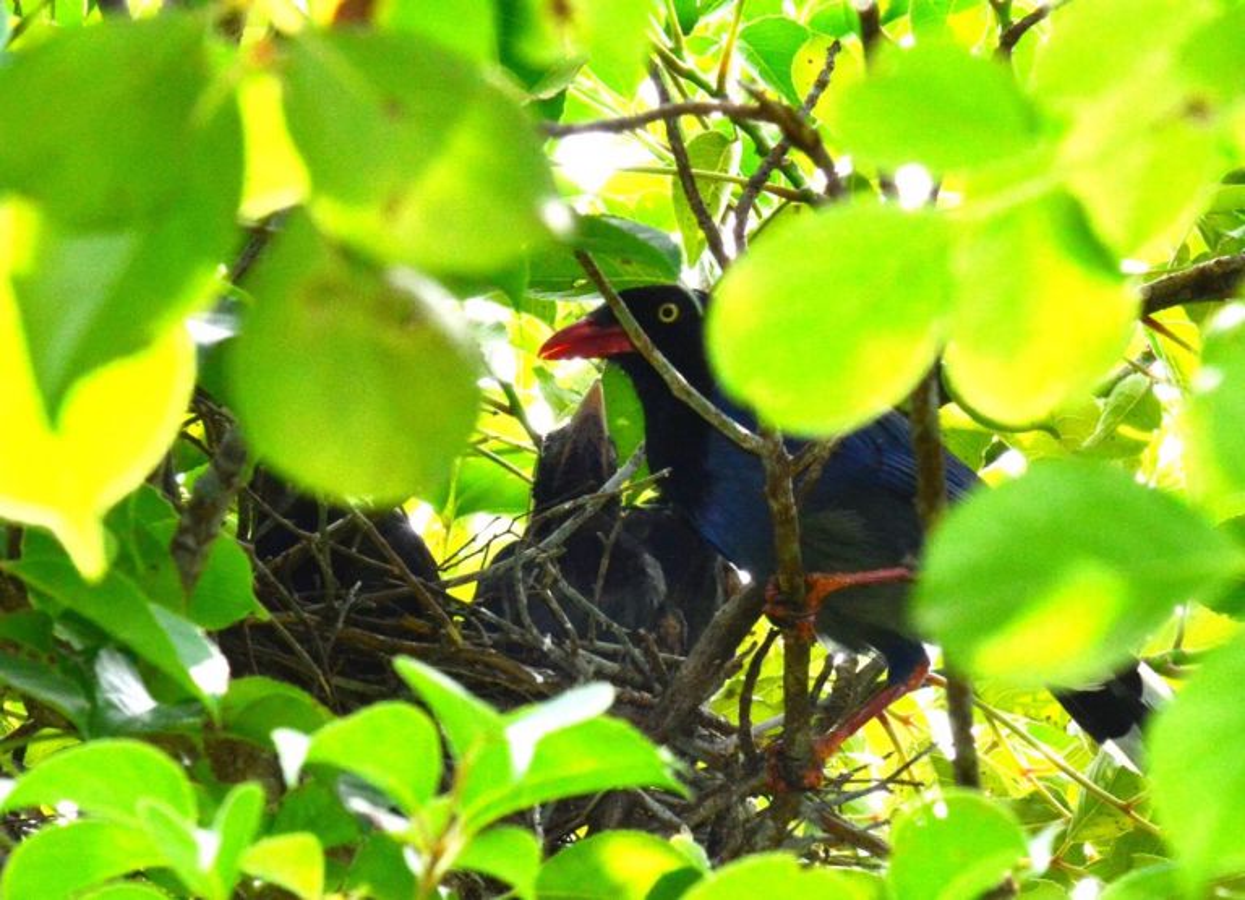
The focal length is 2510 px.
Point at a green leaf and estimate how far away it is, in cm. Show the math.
Location: (352, 373)
Endpoints: (268, 253), (433, 490)
Apparent size = sqrt((433 - 268)**2 + (490 - 253)**2) = 289 px
True size ~ 6.4 cm
Distance from the camera = focal length * true size / apparent size = 2510 * 6.4 / 289 = 55.6 cm
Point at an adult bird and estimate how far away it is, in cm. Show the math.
Location: (832, 505)
Endpoints: (584, 320), (1124, 743)
Apparent size = sqrt((1124 - 584)**2 + (743 - 320)**2) = 686 px
True size ~ 34.7 cm
Distance from the camera = focal length * true size / apparent size = 2510 * 34.7 / 686 = 127.0 cm
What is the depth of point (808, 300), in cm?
54.8
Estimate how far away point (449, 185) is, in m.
0.546
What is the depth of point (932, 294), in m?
0.553
